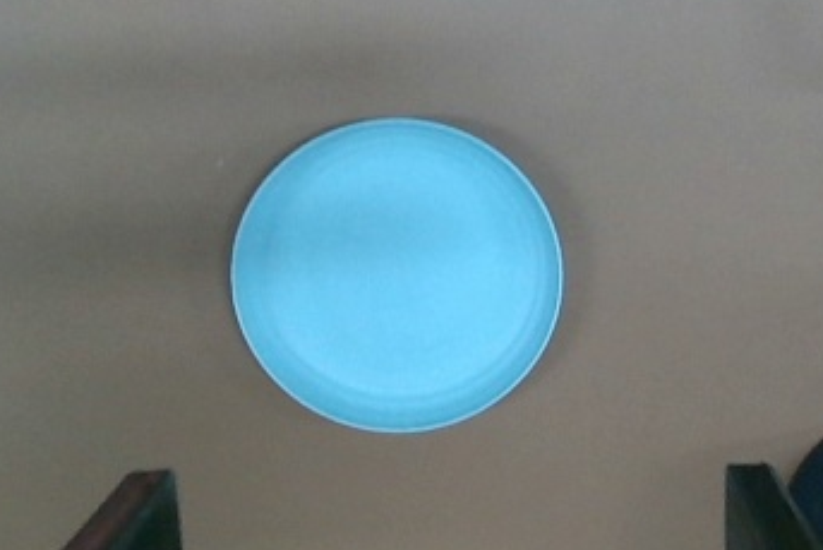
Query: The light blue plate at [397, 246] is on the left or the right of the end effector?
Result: For the light blue plate at [397, 246], it's left.
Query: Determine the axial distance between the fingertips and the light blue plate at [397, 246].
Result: Something like 415 mm.
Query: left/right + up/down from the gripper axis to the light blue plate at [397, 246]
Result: It's 60 mm to the left and 54 mm down.
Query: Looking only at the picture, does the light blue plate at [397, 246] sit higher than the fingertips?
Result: Yes.
